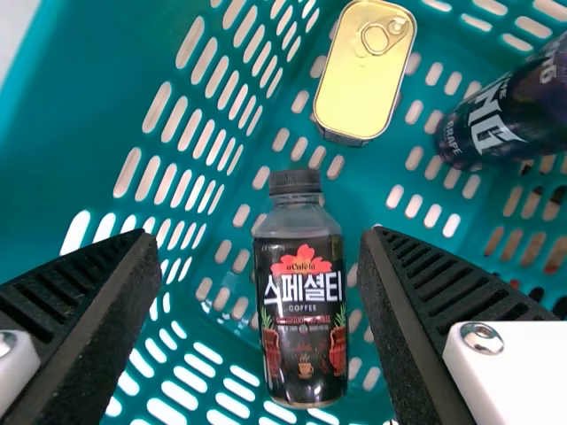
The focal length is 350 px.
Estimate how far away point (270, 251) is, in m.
0.232
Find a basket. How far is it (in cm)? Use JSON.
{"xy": [152, 112], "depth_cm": 15.8}
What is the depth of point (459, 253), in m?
0.290
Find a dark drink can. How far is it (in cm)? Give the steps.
Location: (515, 119)
Edges: (494, 81), (544, 154)
Size in the image = √((544 - 494)² + (154 - 81)²) = 88 px
True size ≈ 5.0 cm
Depth = focal length × true size / size in the image = 350 × 5.0 / 88 = 19.9 cm
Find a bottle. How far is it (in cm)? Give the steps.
Location: (298, 241)
Edges: (293, 170), (309, 407)
Size in the image = √((309 - 293)² + (407 - 170)²) = 238 px
True size ≈ 16.1 cm
Depth = focal length × true size / size in the image = 350 × 16.1 / 238 = 23.7 cm
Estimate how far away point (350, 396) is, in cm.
28.7
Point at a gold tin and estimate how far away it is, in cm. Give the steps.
Location: (370, 48)
Edges: (327, 62), (399, 83)
Size in the image = √((399 - 327)² + (83 - 62)²) = 75 px
True size ≈ 5.4 cm
Depth = focal length × true size / size in the image = 350 × 5.4 / 75 = 25.2 cm
